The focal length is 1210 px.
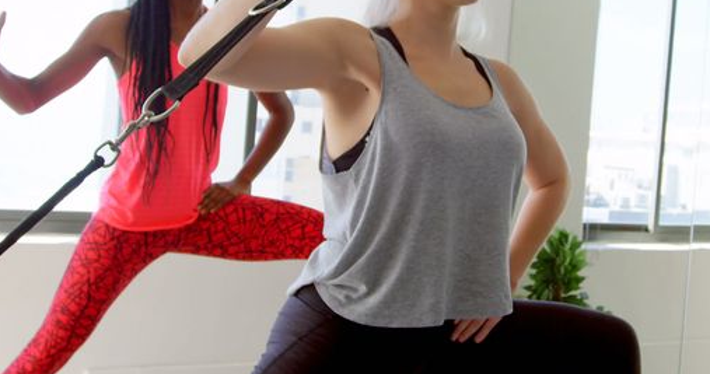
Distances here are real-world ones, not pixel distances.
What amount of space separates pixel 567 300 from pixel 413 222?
2.49 meters

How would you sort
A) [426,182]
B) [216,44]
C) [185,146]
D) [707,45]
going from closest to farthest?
[216,44], [426,182], [185,146], [707,45]

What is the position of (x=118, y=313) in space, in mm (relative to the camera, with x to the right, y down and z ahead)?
(-792, 421, 4196)

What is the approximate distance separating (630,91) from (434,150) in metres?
2.56

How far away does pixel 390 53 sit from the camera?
2.03 metres

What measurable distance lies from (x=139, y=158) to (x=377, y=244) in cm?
134

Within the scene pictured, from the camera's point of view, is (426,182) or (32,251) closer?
(426,182)

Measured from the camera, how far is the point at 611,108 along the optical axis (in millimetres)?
4451

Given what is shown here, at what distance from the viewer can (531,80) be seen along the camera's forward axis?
4.76 m

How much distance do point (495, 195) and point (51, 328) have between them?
58.7 inches

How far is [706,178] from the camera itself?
4026mm

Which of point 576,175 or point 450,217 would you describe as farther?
point 576,175

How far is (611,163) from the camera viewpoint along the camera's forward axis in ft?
14.6

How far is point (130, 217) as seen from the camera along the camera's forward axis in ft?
10.3

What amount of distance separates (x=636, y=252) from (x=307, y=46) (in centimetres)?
276

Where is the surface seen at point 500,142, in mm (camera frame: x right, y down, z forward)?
(247, -76, 2038)

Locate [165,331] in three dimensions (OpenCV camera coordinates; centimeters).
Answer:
(-65, 49, 428)

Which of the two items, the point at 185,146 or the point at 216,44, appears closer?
the point at 216,44

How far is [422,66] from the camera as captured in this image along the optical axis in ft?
6.84

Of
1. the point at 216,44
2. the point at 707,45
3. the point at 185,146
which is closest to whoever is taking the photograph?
the point at 216,44

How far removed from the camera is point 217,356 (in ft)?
14.3

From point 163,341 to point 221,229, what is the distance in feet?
3.77

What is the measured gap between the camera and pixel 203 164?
3.30 meters
